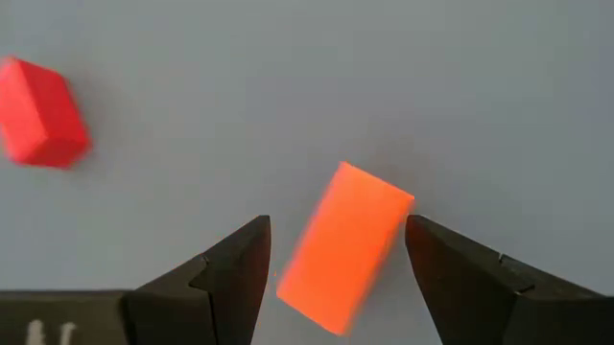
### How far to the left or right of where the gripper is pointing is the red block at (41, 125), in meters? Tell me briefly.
Close to 0.166 m left.

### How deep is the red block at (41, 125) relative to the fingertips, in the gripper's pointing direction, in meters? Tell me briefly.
Roughly 0.081 m.

